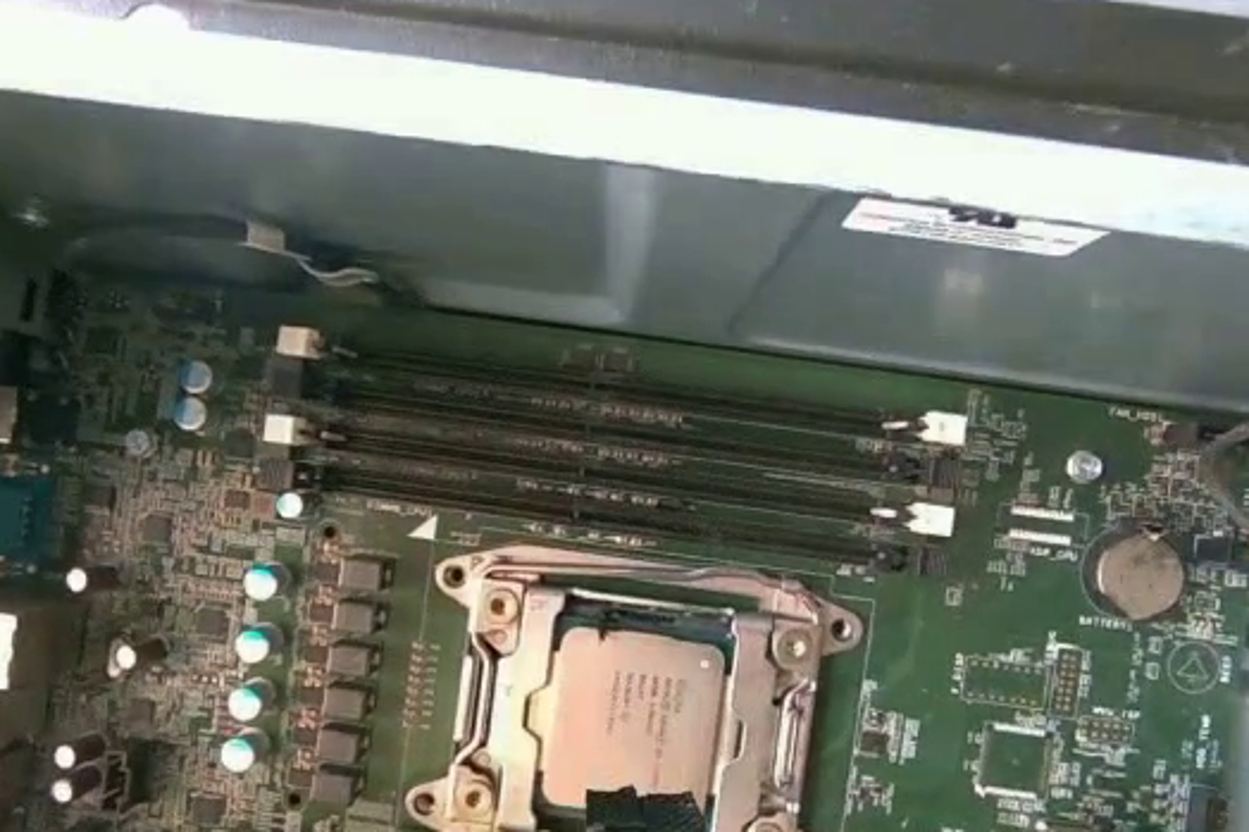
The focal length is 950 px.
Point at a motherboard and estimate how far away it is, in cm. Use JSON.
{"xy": [425, 578], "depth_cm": 23.4}
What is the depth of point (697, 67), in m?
0.083
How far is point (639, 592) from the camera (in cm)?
23.0
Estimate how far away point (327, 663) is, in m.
0.228
